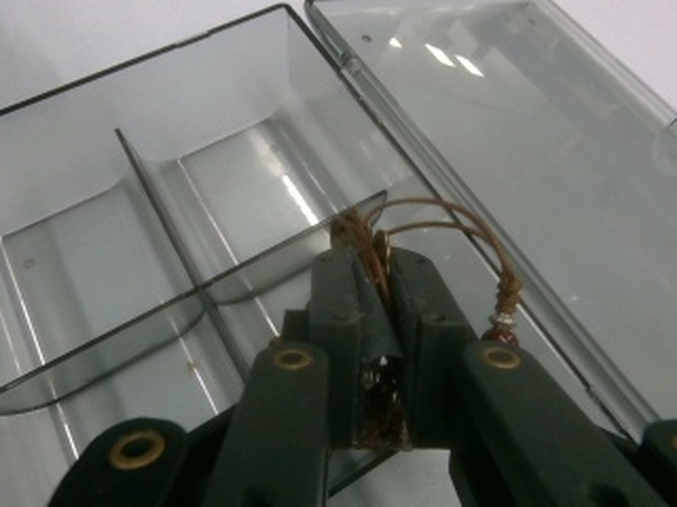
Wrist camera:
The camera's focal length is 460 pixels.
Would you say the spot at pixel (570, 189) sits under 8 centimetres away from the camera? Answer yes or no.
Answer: No.
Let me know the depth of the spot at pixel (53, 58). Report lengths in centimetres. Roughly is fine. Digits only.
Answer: 18
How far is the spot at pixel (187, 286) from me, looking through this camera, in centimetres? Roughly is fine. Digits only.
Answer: 14
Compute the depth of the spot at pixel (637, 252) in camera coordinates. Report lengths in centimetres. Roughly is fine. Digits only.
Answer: 16
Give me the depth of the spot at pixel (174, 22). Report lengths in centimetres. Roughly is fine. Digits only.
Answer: 19
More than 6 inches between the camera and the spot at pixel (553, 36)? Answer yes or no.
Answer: Yes.
